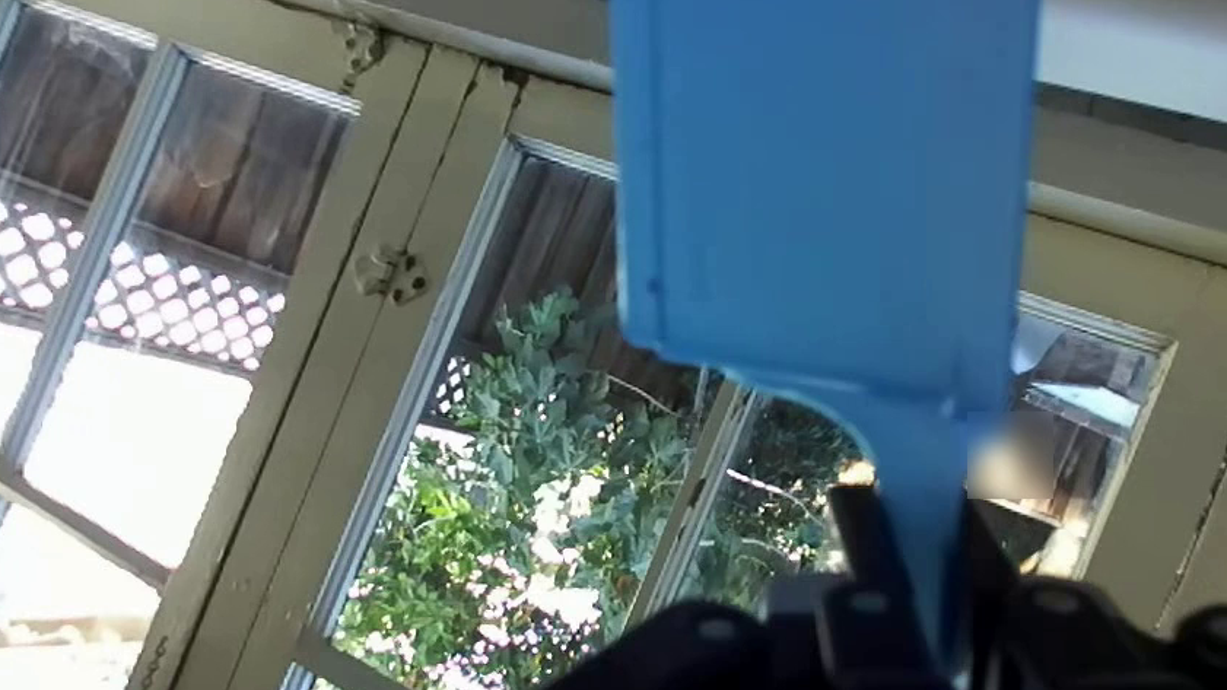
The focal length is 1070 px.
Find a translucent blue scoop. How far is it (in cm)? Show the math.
Pixel: (826, 24)
Edge pixels: (622, 275), (1017, 275)
Apparent size = 1017 - 622 = 395 px
Actual size: about 5.2 cm
Distance = focal length * actual size / apparent size = 1070 * 5.2 / 395 = 14.1 cm
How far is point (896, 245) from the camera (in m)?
0.14
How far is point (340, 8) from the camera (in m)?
0.87
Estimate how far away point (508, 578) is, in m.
0.79
